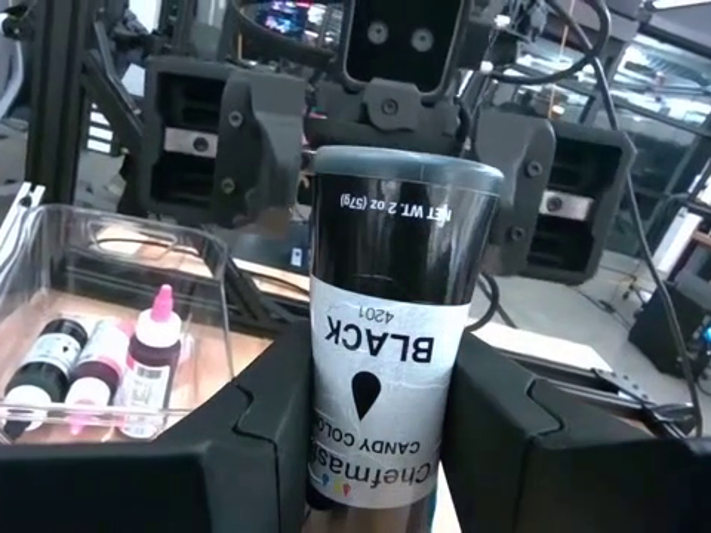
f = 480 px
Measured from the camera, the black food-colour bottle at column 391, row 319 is 0.08 m away.
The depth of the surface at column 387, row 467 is 0.09 m.
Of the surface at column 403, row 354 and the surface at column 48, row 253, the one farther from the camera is the surface at column 48, row 253.
